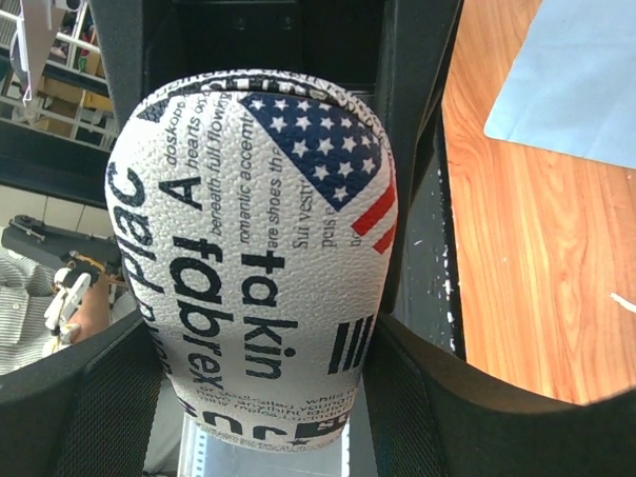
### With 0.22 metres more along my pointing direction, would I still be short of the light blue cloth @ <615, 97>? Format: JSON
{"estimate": false}

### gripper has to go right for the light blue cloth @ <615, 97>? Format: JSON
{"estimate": true}

